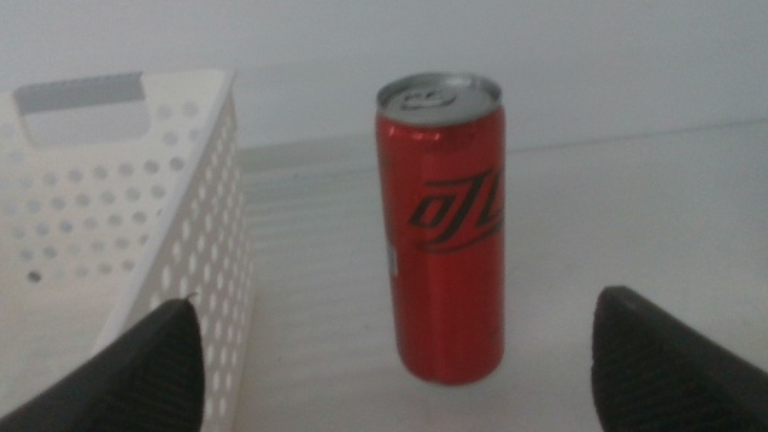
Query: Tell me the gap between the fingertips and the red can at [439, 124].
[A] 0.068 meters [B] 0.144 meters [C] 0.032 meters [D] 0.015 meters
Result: B
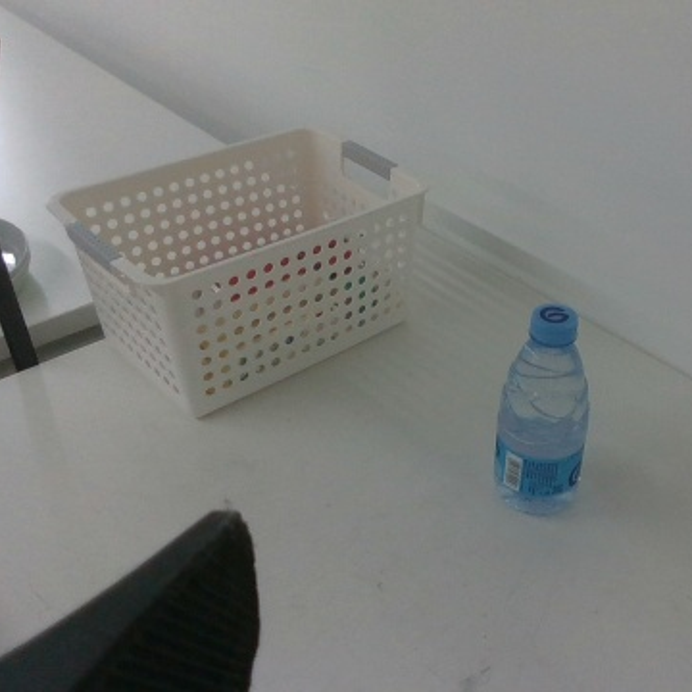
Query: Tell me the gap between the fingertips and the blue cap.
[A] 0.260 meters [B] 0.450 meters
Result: B
